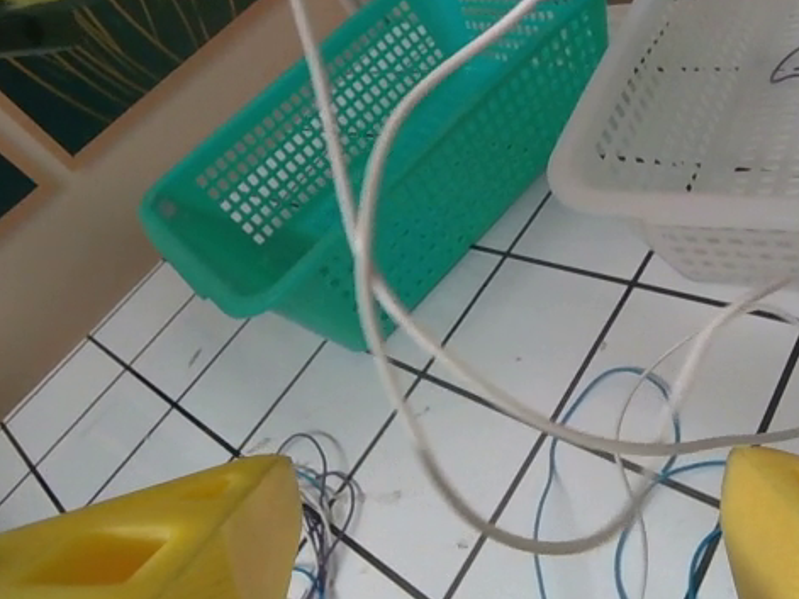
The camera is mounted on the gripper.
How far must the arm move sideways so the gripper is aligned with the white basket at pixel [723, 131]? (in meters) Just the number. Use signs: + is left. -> -0.146
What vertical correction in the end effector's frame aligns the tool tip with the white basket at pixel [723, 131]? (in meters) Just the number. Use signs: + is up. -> -0.059
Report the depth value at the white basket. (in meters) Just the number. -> 0.437
